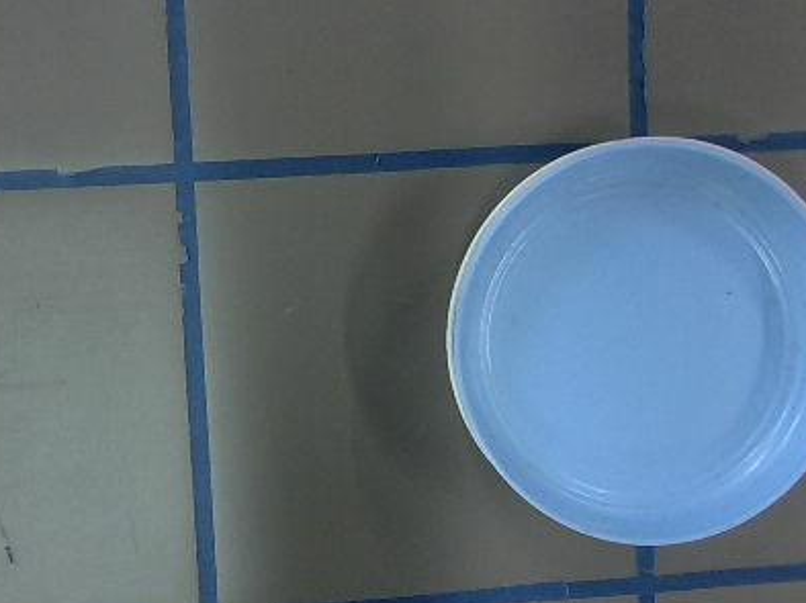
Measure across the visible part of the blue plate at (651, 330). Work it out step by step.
Actual size ≈ 21.1 cm
Edge pixels: (649, 140), (649, 544)
Size in pixels = 544 − 140 = 404 px
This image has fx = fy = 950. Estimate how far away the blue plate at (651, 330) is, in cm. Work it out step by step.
Depth = focal length × actual size / size in pixels = 950 × 21.1 / 404 = 49.6 cm
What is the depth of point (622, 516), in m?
0.506
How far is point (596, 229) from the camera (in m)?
0.505
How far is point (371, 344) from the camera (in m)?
0.509
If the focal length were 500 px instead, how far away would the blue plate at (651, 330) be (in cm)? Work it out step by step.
Depth = focal length × actual size / size in pixels = 500 × 21.1 / 404 = 26.1 cm
